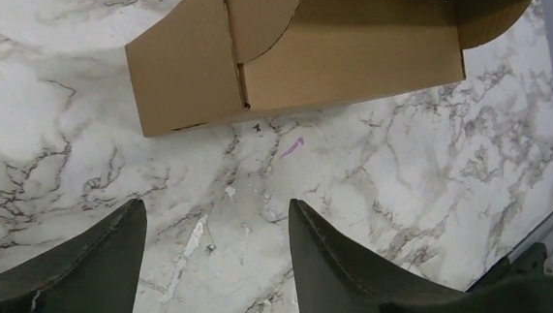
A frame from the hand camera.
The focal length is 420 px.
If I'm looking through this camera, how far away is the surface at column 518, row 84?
57.7 centimeters
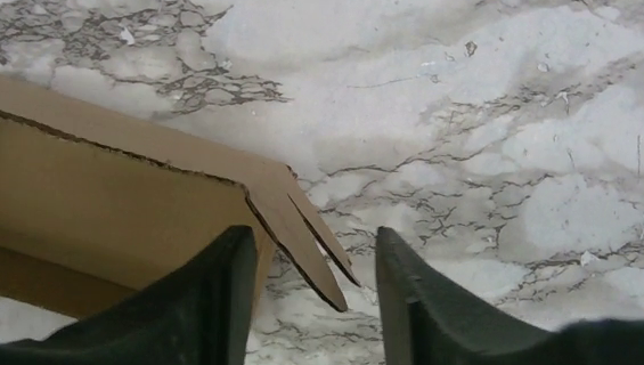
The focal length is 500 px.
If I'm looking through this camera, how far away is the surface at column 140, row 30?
26.5 centimeters
